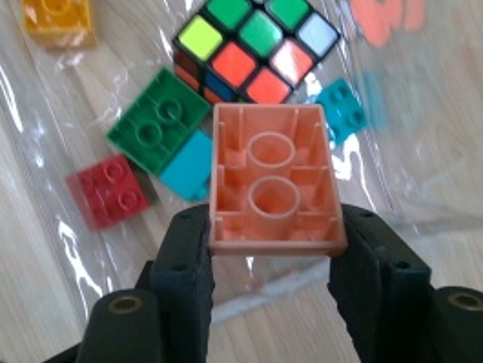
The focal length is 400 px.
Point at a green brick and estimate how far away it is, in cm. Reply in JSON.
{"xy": [157, 121], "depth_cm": 20.5}
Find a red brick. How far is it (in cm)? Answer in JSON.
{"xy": [110, 188], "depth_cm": 20.2}
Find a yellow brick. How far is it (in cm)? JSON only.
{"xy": [59, 11], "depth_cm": 19.7}
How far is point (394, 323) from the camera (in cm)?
7.2
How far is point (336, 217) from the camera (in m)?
0.090
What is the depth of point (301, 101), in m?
0.233
